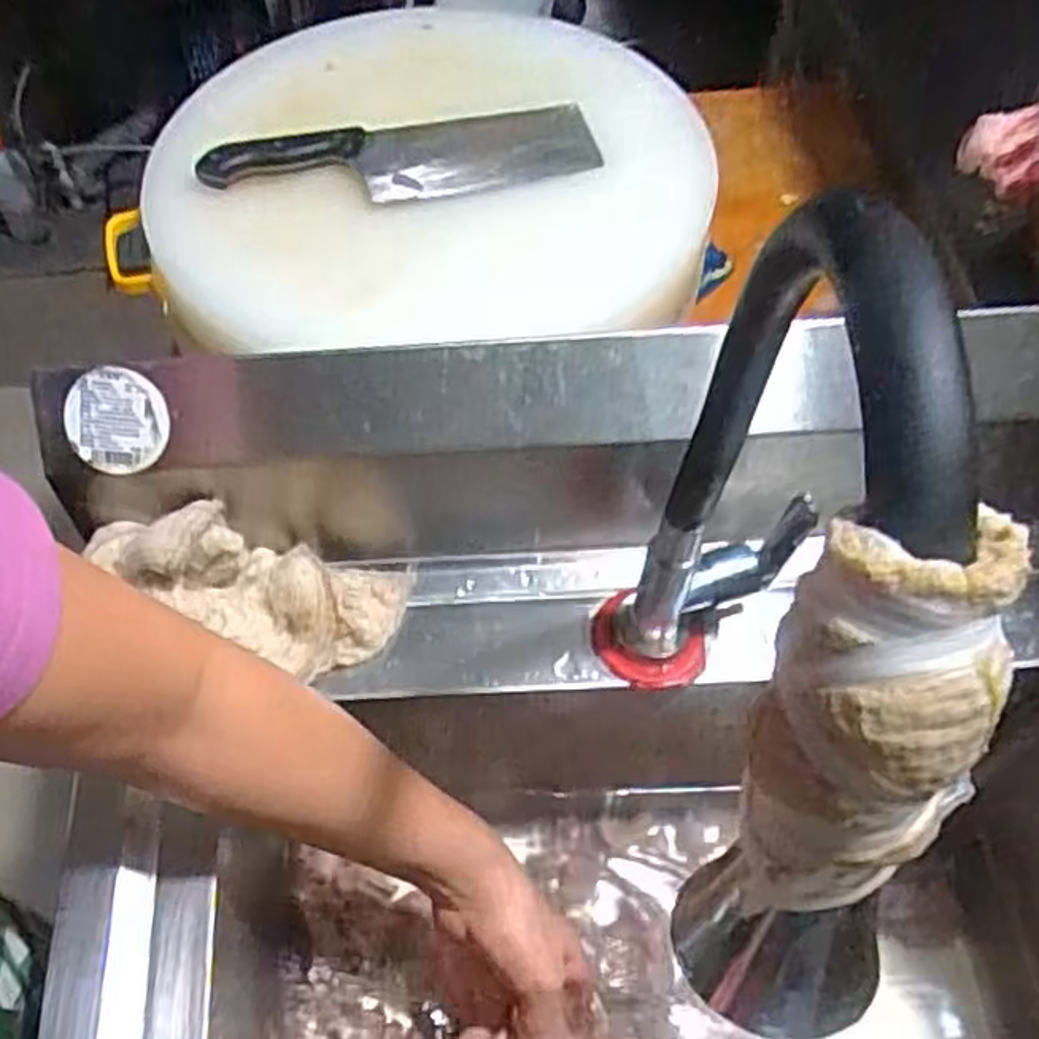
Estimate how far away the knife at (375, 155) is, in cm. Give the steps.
Edge pixels: (198, 183), (596, 142)
Actual span across the view ≈ 28.4 cm
Span in pixels = √((596 − 198)² + (183 − 142)²) = 400 px
Focal length ≈ 970 px
Depth = focal length × actual span ÷ span in pixels = 970 × 28.4 ÷ 400 = 68.9 cm
